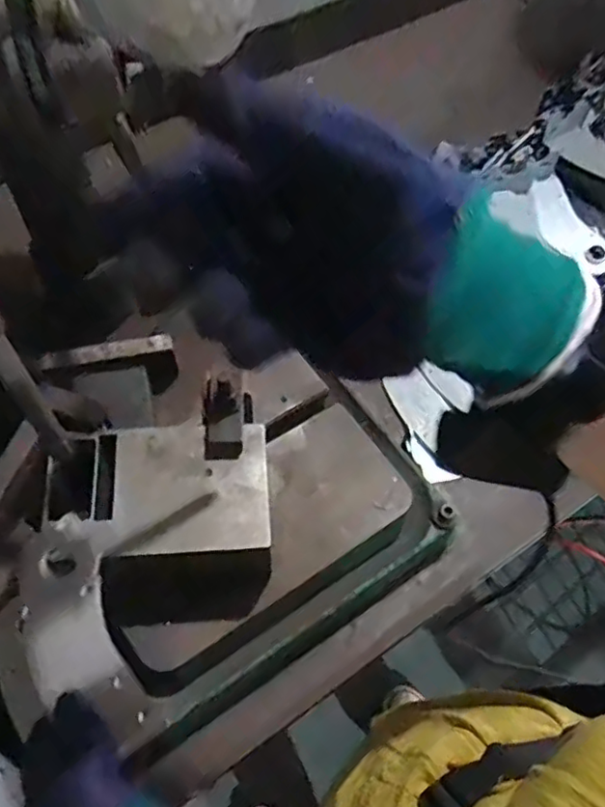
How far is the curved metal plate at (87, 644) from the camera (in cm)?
46.1
